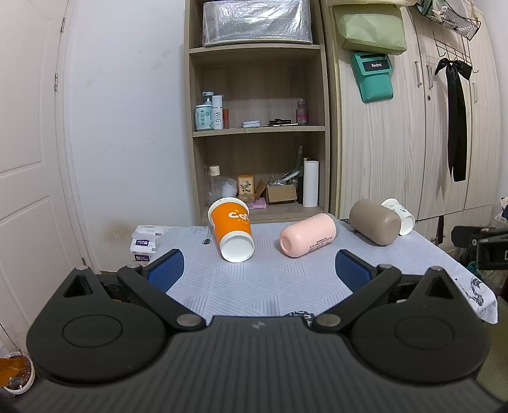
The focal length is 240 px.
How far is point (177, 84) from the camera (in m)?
1.031
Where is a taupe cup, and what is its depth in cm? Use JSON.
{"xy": [375, 221], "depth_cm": 42.9}
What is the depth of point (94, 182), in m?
1.128
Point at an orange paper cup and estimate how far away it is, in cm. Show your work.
Position in the image: (233, 229)
Opposite edges: (214, 235), (250, 223)
Size in pixels = √((250 - 214)² + (235 - 223)²) = 38 px
Physical size ≈ 7.1 cm
Distance = focal length × physical size / size in pixels = 240 × 7.1 / 38 = 44.8 cm
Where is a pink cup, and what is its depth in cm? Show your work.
Position in the image: (308, 235)
Opposite edges: (301, 220), (314, 250)
Size in pixels = √((314 - 301)² + (250 - 220)²) = 33 px
Physical size ≈ 6.1 cm
Distance = focal length × physical size / size in pixels = 240 × 6.1 / 33 = 44.4 cm
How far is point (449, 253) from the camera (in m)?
0.889
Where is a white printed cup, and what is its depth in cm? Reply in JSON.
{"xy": [406, 224], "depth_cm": 45.9}
